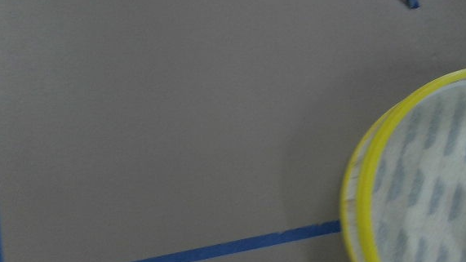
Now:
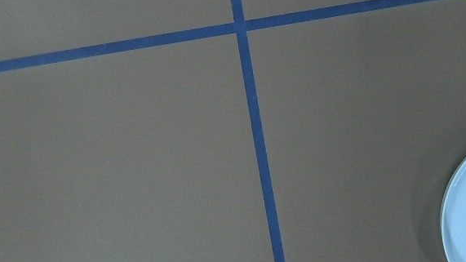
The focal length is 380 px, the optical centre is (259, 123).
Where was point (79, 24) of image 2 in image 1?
out of view
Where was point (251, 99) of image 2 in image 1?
out of view
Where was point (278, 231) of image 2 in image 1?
out of view
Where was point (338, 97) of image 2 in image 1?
out of view
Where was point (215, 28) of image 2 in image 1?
out of view
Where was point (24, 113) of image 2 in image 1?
out of view
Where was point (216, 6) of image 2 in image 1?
out of view
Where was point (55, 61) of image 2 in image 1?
out of view
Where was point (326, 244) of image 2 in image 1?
out of view
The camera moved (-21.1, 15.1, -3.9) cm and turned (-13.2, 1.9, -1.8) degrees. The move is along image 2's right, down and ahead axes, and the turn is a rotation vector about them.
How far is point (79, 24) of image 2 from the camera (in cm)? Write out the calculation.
Match in image 1: out of view, so can't triangulate
Depth ≈ 35.3 cm
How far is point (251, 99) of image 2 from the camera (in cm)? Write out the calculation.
Match in image 1: out of view, so can't triangulate
Depth ≈ 35.9 cm
